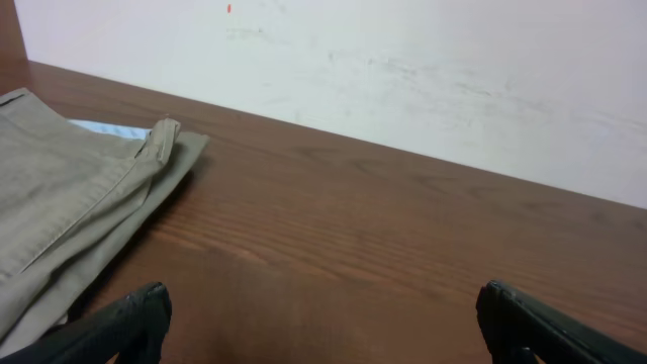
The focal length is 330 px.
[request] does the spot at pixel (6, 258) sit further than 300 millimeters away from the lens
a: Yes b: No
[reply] b
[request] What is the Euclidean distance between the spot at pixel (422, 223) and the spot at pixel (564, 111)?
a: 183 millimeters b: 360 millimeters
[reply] b
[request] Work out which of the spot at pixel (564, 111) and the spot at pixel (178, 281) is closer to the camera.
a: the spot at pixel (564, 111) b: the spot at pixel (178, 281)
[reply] b
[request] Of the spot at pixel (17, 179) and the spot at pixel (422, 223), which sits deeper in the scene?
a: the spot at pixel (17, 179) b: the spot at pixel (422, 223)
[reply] b
